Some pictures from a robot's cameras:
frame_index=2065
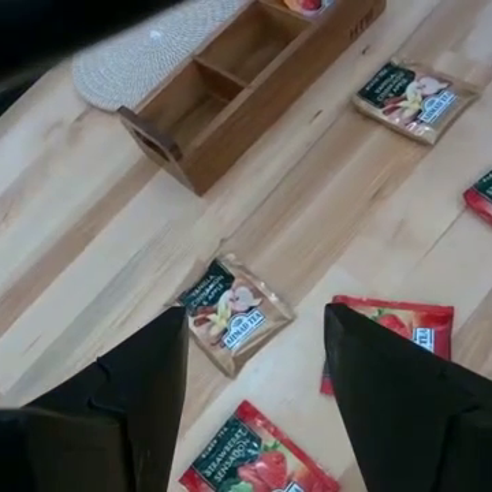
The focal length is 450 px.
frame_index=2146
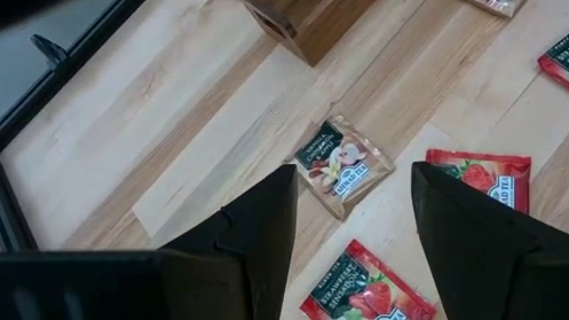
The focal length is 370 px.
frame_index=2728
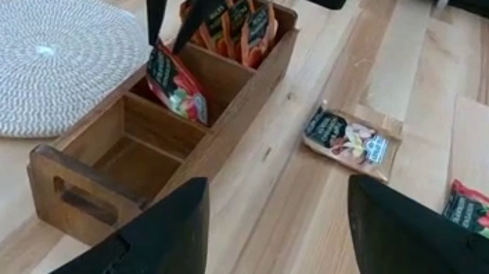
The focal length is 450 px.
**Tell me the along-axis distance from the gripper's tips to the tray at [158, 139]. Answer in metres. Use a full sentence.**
The forward distance from the fingertips along the tool axis to the tray at [158, 139] is 0.20 m.

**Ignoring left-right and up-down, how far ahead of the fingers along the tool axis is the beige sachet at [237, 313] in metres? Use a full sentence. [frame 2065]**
The gripper's remaining advance to be level with the beige sachet at [237, 313] is 0.18 m.

